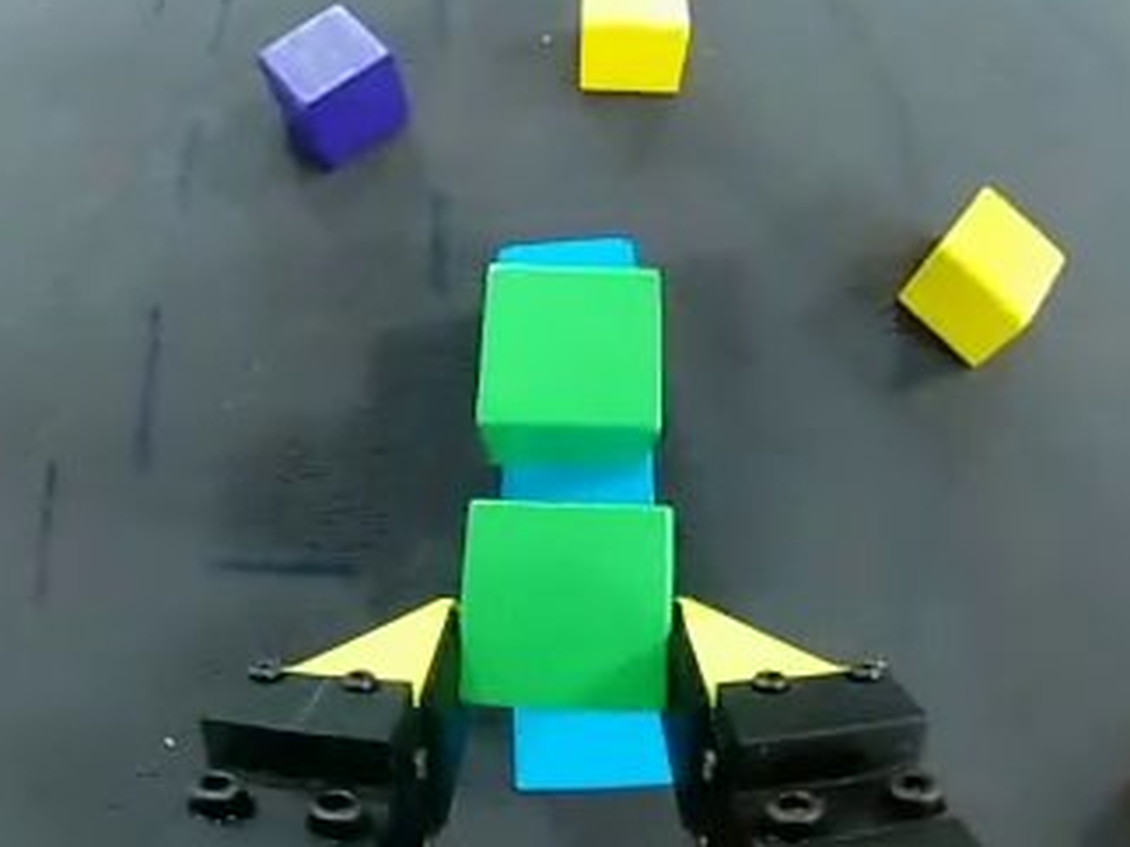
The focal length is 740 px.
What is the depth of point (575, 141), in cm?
21.2
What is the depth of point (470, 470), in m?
0.17
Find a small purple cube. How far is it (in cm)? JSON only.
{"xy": [330, 71], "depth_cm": 18.5}
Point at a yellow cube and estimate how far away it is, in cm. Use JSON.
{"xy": [984, 281], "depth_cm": 16.2}
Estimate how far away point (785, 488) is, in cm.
17.3
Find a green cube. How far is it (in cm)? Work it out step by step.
Position in the image: (571, 579)
Endpoints: (459, 602), (669, 608)
Span in the image = √((669 - 459)² + (608 - 602)²) = 210 px
True span ≈ 2.9 cm
Depth = focal length · true span / span in the image = 740 · 2.9 / 210 = 10.2 cm
